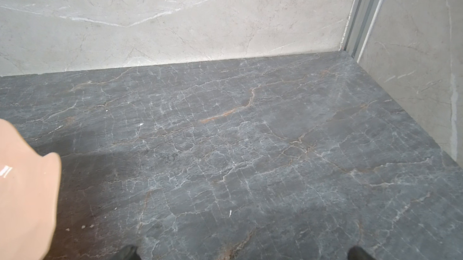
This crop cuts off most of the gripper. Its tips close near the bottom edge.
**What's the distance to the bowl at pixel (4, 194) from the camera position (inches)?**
7.4 inches

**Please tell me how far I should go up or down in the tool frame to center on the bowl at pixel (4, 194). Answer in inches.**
Down by 1.7 inches

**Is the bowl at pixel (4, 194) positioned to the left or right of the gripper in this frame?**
Left

